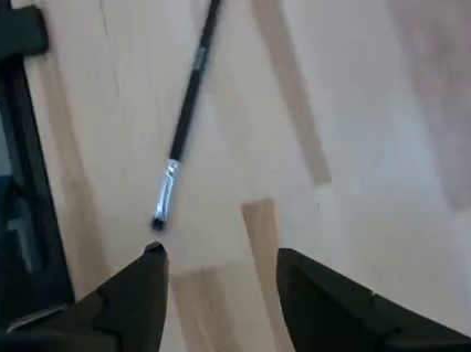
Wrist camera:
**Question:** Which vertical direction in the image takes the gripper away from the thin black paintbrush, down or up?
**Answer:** down

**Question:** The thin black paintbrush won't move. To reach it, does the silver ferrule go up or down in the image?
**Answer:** up

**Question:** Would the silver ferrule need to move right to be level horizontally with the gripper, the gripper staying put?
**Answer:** yes

